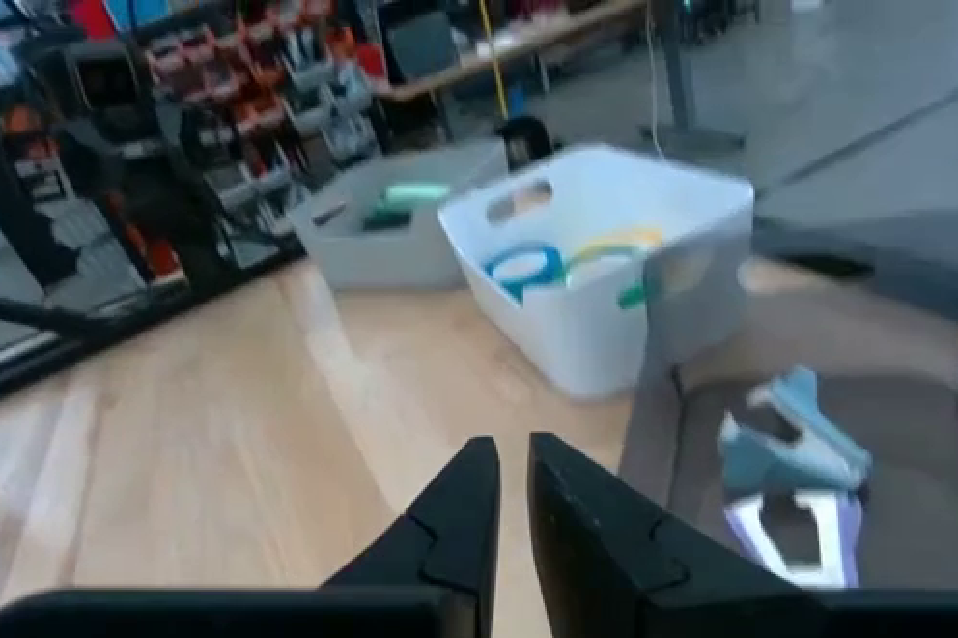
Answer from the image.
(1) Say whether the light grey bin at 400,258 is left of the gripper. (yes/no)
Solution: Yes
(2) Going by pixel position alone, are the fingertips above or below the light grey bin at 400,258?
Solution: Below
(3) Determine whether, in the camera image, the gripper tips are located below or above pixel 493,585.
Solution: Above
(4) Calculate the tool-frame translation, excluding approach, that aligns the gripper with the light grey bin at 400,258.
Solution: Left 5.2 cm, down 6.0 cm
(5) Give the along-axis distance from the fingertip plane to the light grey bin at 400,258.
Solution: 44.1 cm
